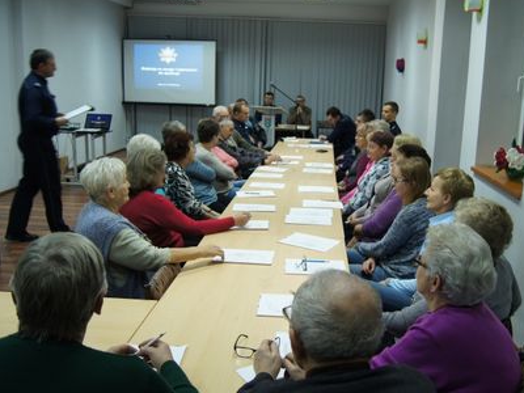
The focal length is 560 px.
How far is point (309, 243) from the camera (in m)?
2.971
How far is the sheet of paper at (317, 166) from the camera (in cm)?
584.8
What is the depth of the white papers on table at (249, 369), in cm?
178.1
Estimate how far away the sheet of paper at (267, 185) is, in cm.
460.9
